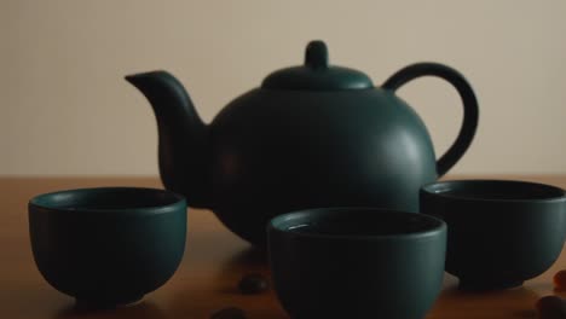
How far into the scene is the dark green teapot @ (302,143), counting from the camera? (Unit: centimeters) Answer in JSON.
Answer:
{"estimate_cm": 71.4}
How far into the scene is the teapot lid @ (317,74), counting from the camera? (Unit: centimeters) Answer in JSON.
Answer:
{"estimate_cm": 75.4}
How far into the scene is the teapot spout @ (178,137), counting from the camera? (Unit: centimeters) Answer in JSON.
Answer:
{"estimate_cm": 75.5}
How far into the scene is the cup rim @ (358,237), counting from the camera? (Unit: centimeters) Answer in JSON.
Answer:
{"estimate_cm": 56.7}
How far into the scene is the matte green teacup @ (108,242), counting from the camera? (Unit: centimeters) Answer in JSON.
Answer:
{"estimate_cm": 61.2}
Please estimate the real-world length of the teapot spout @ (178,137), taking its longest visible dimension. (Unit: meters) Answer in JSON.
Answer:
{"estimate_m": 0.079}
